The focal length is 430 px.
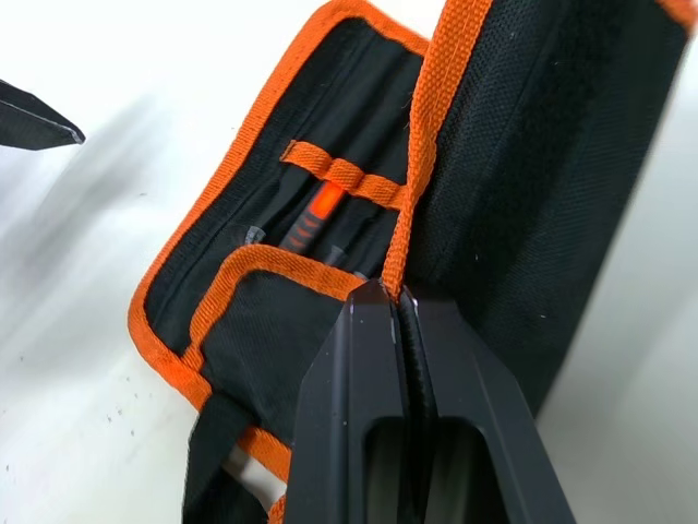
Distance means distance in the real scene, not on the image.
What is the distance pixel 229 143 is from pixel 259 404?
0.113m

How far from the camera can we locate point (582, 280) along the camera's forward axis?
0.361ft

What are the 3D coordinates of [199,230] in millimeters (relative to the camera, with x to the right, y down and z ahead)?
(-60, -12, 172)

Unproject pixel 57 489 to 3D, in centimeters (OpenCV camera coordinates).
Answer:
(-9.9, 7.8, 14.4)

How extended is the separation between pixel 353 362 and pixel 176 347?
0.117 m

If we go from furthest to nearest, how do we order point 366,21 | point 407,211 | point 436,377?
point 366,21, point 407,211, point 436,377

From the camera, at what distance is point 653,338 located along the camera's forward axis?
0.112 m

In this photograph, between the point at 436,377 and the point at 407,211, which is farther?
the point at 407,211

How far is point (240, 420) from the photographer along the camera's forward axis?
139mm

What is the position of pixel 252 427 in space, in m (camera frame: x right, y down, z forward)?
(-0.031, 0.054, 0.138)

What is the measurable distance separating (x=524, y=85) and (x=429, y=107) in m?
0.025

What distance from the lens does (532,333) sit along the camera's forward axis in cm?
10.5

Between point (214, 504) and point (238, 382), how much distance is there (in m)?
0.037

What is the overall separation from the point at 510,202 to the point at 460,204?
1.4cm

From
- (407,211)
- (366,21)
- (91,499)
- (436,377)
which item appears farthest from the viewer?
(366,21)

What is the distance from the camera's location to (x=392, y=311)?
7.8cm

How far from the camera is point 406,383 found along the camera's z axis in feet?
0.209

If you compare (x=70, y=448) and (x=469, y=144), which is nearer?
(x=469, y=144)

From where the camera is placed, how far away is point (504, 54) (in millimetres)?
101

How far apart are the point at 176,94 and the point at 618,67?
0.658 feet

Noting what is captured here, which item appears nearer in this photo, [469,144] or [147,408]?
[469,144]

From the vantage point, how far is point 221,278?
15.7 centimetres

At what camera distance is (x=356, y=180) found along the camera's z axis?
0.163 m
